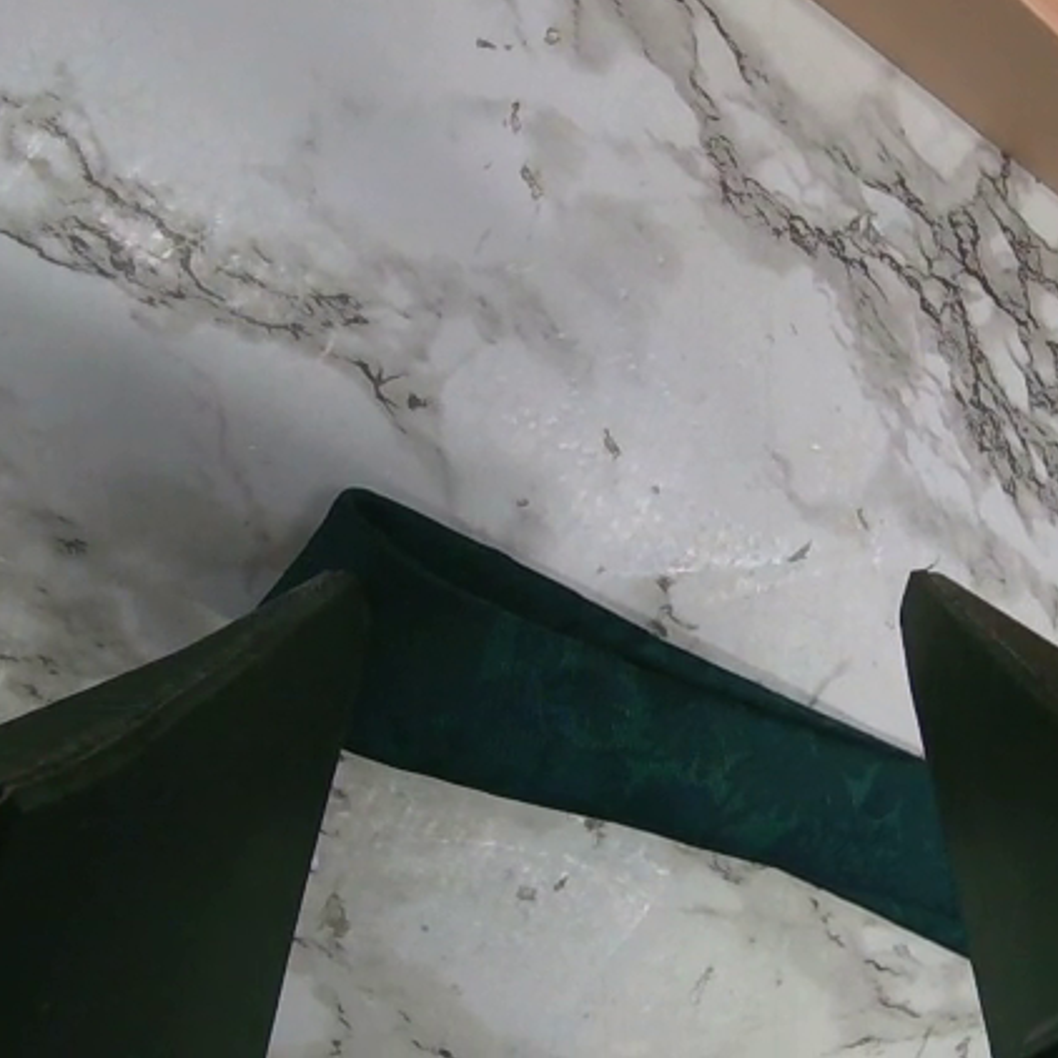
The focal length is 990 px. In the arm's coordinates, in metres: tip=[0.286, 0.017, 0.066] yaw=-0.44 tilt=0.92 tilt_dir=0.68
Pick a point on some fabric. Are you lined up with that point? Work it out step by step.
Fabric: pixel (505, 685)
Where the gripper would land if lowered straight down: (510, 547)
Error right in the picture ≈ -0.002 m
Error up in the picture ≈ -0.027 m
Picture right, in the arm's axes = (cos(yaw), sin(yaw)) = (cos(-0.44), sin(-0.44)) = (0.905, -0.426)
Picture up, in the arm's axes = (-sin(yaw), cos(yaw)) = (0.426, 0.905)
Move = error right × picture right + error up × picture up = -0.002 × (0.905, -0.426) + (-0.027) × (0.426, 0.905) = (-0.013, -0.024) m
New position = tip + move = (0.286, 0.017) + (-0.013, -0.024) = (0.273, -0.007) m
Distance to move = √((-0.013)² + (-0.024)²) = 0.027 m
Lined up (within 0.02 m)? 0.027 ≥ 0.02, so no
